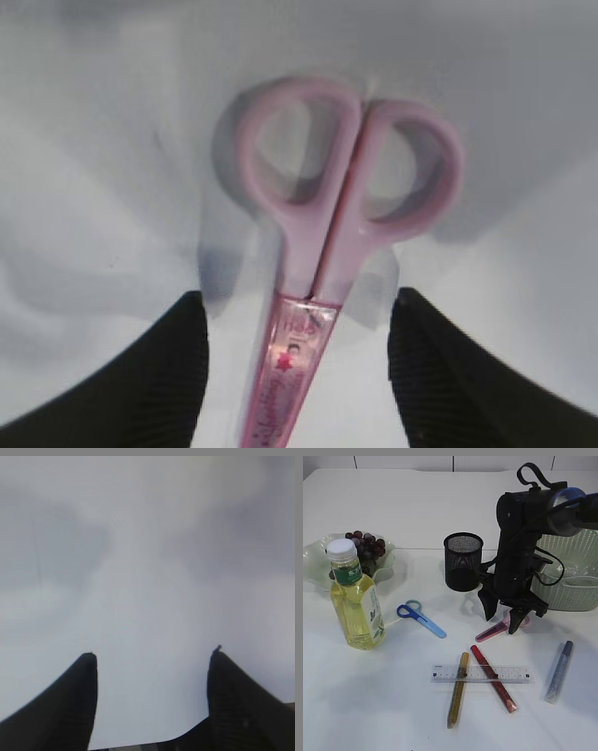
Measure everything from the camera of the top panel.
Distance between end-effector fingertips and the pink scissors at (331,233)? 2.4 centimetres
